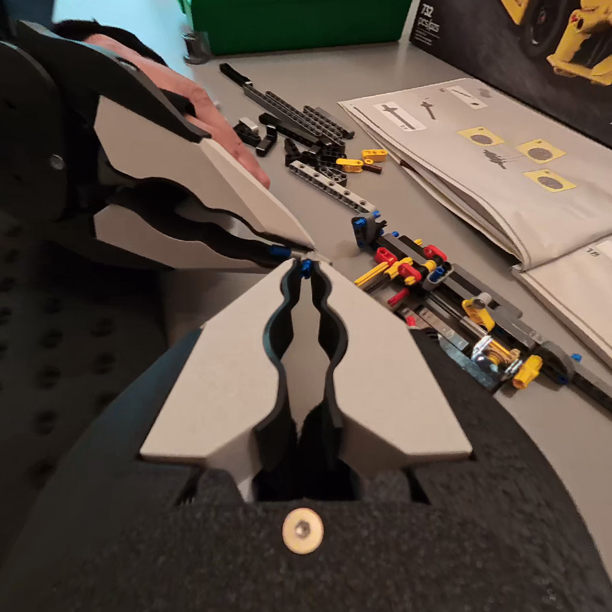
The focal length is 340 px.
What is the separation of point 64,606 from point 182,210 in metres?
0.160

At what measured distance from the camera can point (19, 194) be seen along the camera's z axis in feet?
0.497

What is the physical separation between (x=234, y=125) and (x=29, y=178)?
0.729 ft

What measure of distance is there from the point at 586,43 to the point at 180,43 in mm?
448

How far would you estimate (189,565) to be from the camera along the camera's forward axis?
0.154 feet

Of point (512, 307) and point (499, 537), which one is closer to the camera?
point (499, 537)

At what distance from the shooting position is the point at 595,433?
0.181 meters

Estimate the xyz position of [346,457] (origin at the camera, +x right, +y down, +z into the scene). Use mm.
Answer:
(9, 33, 73)

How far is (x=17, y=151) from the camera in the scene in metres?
0.141

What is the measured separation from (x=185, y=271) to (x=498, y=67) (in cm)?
43.3

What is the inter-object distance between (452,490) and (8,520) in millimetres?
161

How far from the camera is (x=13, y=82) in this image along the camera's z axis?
0.127 metres

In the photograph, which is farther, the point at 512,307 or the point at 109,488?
the point at 512,307

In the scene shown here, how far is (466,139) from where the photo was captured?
0.328m

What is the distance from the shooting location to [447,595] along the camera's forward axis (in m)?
0.044

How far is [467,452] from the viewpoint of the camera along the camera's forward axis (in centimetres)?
6.4

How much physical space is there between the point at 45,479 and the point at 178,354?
104mm

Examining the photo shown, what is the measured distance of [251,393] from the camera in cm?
7.7

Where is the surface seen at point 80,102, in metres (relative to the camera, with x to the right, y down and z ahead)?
(-0.088, -0.080, 0.131)

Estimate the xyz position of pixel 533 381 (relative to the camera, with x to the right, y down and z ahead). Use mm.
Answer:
(133, 44, 196)
